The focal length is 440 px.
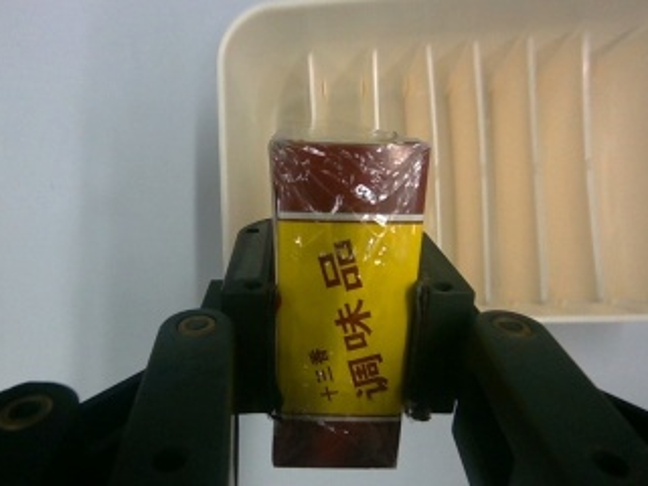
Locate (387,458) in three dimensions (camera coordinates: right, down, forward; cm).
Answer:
(1.2, 4.2, 8.7)

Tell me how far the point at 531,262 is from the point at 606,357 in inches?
3.46

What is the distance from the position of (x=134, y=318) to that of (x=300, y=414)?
23.6 centimetres

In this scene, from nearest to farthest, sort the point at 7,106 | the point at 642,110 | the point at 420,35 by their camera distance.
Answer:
1. the point at 420,35
2. the point at 642,110
3. the point at 7,106

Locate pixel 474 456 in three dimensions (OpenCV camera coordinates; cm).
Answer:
(2.3, 3.3, 7.0)

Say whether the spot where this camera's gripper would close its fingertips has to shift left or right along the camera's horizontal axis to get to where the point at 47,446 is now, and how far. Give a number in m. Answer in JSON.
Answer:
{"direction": "left", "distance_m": 0.033}

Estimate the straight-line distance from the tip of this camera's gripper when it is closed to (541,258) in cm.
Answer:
15.8

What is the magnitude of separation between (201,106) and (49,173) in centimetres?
11.7

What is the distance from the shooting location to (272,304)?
3.08 inches

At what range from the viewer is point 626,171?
242 mm

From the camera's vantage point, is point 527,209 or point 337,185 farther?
point 527,209

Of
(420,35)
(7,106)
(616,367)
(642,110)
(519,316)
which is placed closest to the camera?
(519,316)

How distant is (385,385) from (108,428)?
4.7cm

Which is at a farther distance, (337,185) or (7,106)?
(7,106)

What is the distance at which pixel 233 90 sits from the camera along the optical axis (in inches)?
7.75

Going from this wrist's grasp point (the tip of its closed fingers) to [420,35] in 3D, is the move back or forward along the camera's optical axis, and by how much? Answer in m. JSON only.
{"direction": "forward", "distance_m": 0.096}

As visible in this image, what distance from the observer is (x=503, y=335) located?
7.3 centimetres

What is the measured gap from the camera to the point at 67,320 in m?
0.29

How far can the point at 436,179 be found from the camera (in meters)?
0.26

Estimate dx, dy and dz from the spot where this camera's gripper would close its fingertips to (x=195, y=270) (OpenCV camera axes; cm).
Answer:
(-8.4, 1.0, 16.8)

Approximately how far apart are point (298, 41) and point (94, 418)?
0.624 ft

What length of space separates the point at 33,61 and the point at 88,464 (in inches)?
12.94

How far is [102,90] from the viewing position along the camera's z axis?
286 mm

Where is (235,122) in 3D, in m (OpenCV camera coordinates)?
(-0.041, -0.055, 0.199)

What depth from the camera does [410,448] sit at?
10.72 inches

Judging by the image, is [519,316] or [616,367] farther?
[616,367]

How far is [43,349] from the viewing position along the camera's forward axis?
11.28 inches
